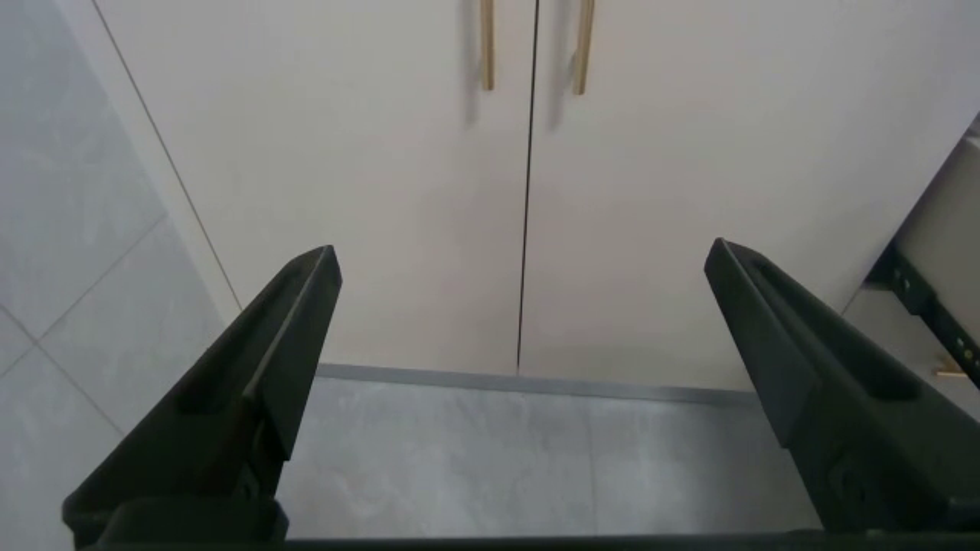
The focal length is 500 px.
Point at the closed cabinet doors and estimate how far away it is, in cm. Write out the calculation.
Position in the image: (688, 182)
Edges: (532, 195), (919, 195)
Size in pixels = 919 - 532 = 387 px
Real size ≈ 41.7 cm
Depth = focal length · real size / size in pixels = 500 · 41.7 / 387 = 53.9 cm
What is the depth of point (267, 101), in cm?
50.2
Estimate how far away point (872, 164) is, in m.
0.504
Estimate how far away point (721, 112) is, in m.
0.479
